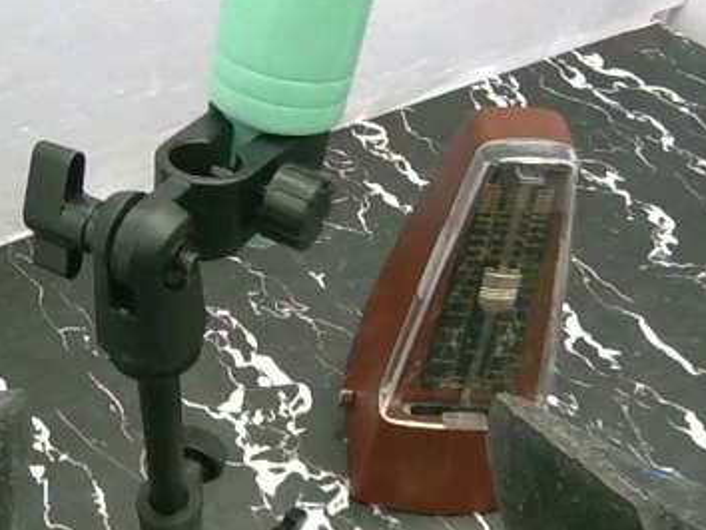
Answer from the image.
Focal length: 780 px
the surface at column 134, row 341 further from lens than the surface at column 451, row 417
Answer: no
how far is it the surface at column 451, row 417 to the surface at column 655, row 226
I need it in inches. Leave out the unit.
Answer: 11.9
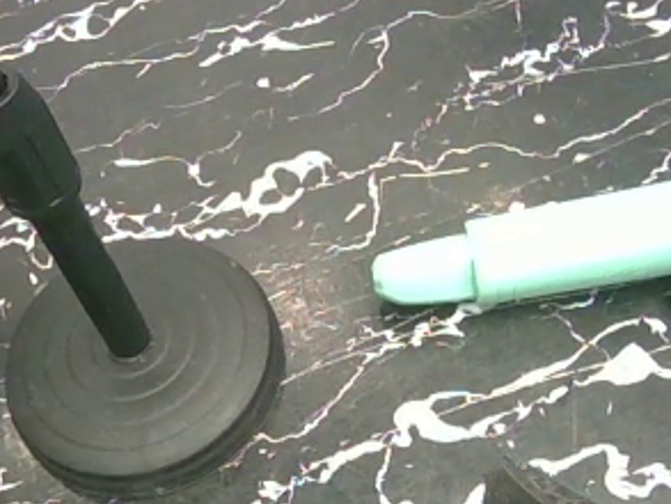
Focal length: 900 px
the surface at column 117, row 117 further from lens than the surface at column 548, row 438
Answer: yes
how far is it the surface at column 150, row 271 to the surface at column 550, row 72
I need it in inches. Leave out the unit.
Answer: 7.7
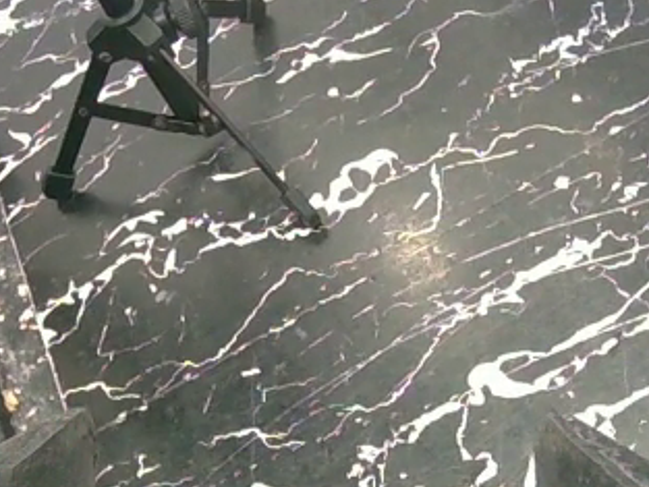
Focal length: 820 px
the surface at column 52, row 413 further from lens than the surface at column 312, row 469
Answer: yes
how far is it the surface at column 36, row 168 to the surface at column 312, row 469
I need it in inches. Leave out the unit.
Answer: 10.3
